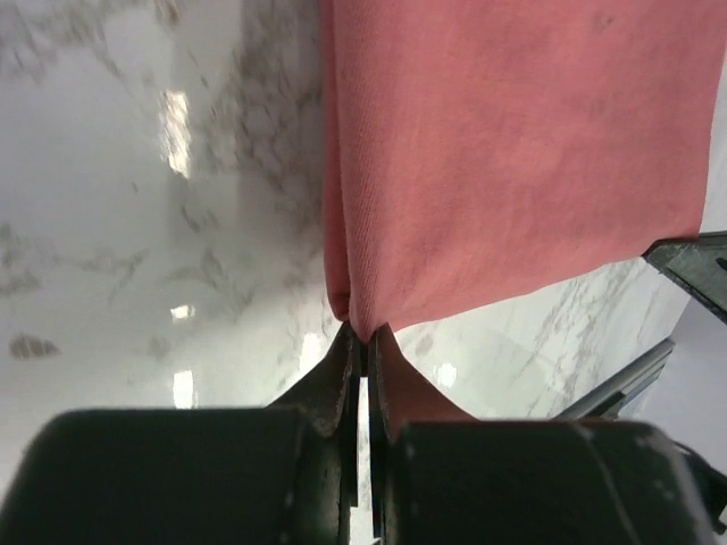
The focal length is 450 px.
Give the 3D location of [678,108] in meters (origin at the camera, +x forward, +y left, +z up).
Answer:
(0.227, -0.159, 0.086)

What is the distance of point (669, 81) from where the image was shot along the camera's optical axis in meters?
0.220

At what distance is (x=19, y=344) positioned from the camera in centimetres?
11.0

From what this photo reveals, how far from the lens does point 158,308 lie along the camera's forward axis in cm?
12.9

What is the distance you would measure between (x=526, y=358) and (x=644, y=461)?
1.044 feet

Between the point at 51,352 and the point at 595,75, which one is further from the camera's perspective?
the point at 595,75

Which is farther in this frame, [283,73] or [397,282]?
[397,282]

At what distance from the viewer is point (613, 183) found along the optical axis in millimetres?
218

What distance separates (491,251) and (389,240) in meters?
0.055

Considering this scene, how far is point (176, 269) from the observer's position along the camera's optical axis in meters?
0.127

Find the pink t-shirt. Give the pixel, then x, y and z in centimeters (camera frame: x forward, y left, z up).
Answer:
(511, 159), at (17.0, -5.4, 4.4)

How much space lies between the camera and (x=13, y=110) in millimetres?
90

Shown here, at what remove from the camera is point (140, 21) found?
9.7cm

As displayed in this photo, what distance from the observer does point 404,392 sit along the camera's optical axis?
0.086 metres

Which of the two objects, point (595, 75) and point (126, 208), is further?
point (595, 75)

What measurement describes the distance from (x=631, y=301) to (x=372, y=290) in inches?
16.21

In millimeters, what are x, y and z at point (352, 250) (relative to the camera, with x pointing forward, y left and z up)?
(131, 5, 7)

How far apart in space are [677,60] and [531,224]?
0.407 feet
